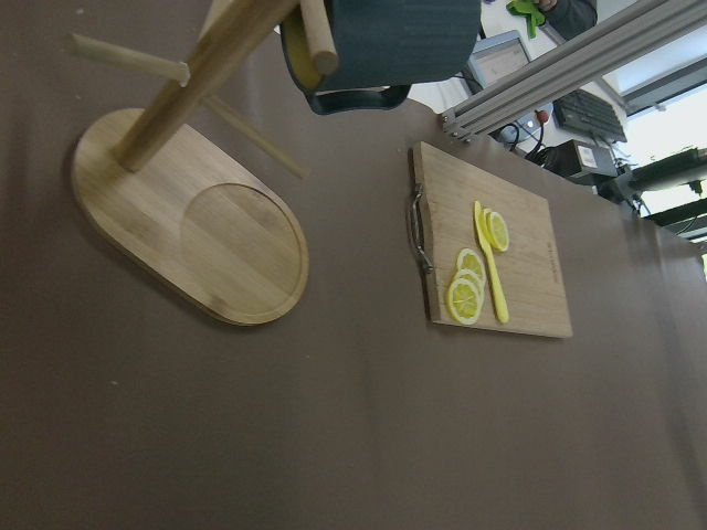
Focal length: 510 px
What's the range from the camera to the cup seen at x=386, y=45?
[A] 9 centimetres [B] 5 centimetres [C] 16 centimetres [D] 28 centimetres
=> D
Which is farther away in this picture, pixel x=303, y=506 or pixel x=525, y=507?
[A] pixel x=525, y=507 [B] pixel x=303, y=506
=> A
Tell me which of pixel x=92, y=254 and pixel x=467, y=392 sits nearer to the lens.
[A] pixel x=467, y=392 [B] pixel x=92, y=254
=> B
